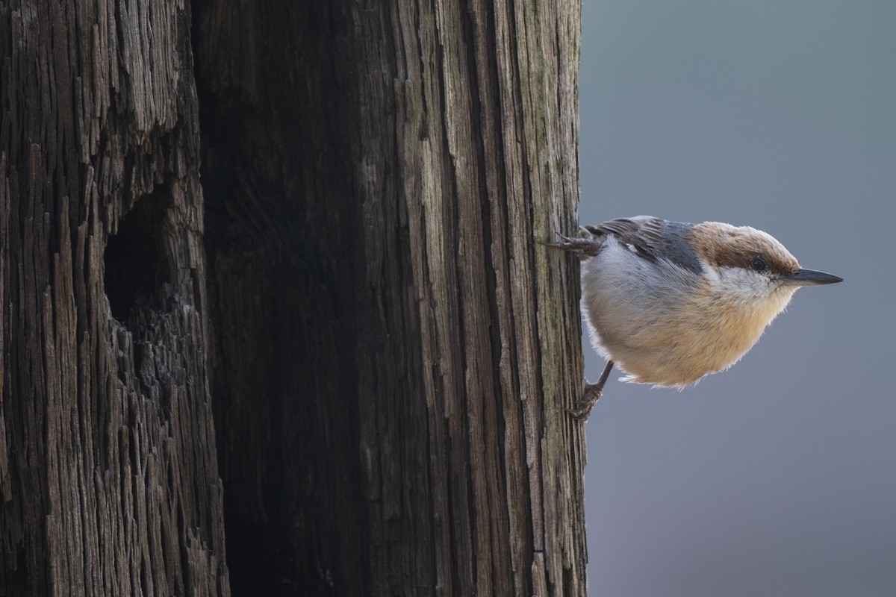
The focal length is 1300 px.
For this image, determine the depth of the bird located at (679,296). The camera is 41.9 centimetres from the bird located at (679,296).
